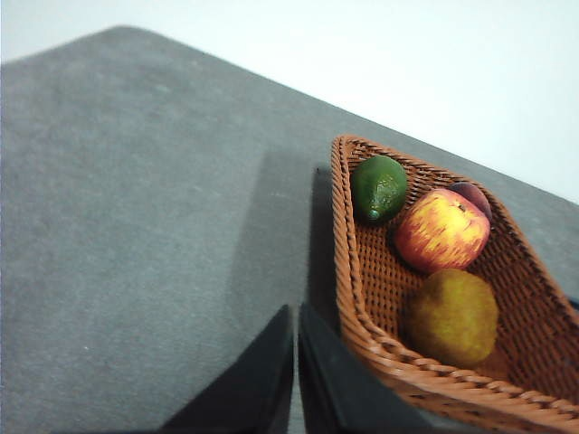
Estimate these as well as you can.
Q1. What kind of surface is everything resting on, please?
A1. A plain dark grey surface

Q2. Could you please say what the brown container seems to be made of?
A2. Woven wicker

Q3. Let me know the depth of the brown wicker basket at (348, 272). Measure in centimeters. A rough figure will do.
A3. 25 centimeters

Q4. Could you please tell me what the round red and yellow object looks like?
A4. It looks like an apple.

